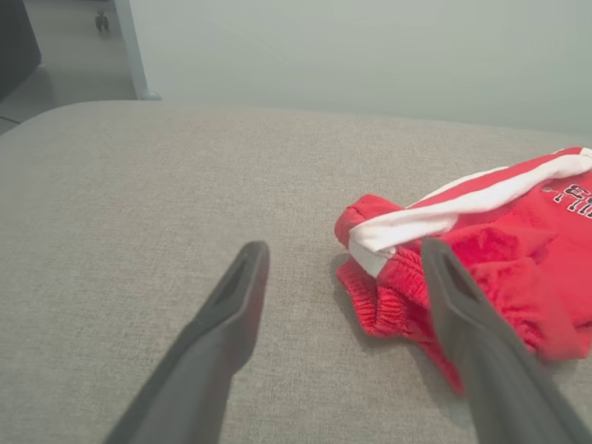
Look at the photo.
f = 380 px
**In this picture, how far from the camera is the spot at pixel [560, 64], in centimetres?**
63.0 cm

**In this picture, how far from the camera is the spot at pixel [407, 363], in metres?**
0.197 m

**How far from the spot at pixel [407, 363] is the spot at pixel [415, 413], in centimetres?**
2.5 cm

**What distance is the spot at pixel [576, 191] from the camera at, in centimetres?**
27.6 cm

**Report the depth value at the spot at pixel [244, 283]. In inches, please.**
3.4 in

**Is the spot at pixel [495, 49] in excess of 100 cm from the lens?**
nope

